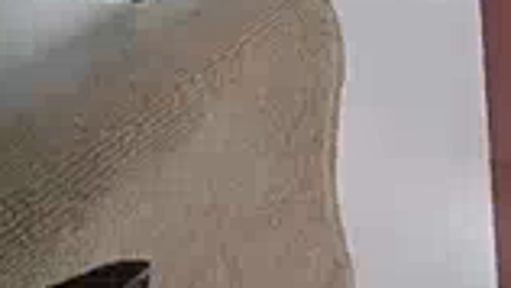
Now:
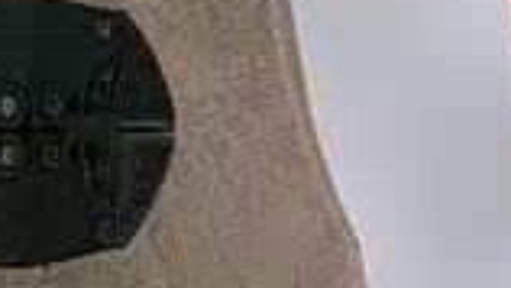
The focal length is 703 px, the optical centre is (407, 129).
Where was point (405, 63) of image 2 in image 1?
out of view
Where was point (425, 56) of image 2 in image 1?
out of view
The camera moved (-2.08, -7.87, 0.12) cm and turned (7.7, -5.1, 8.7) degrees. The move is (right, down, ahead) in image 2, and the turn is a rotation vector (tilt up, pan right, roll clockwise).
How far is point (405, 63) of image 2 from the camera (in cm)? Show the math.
In image 1: out of view, so can't triangulate
Depth ≈ 35.5 cm
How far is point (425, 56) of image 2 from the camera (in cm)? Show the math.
In image 1: out of view, so can't triangulate
Depth ≈ 36.9 cm
